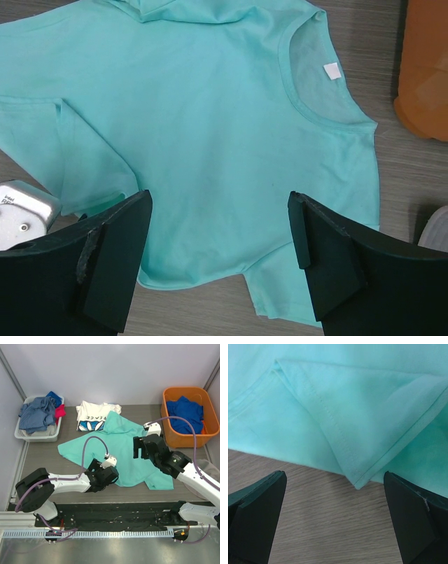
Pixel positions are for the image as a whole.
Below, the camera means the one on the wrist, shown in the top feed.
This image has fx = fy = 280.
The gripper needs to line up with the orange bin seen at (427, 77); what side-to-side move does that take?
Right by 0.220 meters.
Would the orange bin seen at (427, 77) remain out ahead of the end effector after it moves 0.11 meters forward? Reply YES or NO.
YES.
